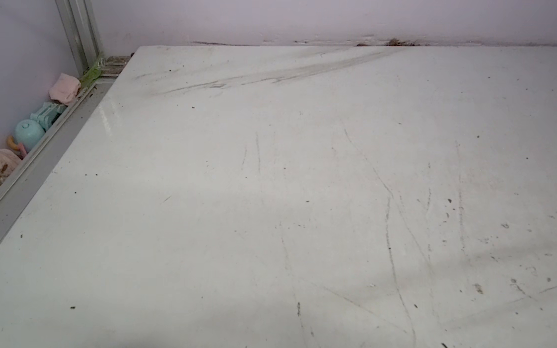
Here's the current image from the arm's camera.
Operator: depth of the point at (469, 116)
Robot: 32.4 centimetres
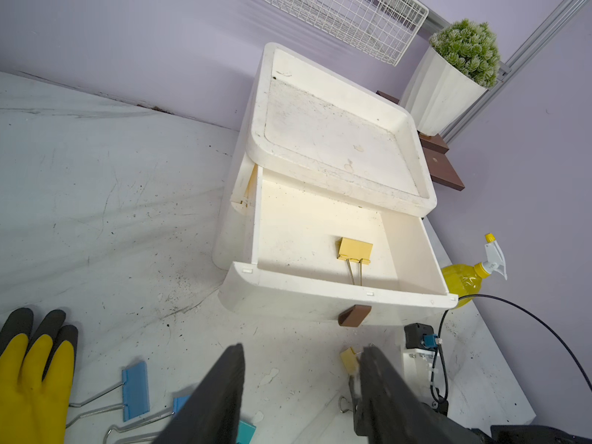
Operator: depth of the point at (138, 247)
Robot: 40.5 centimetres
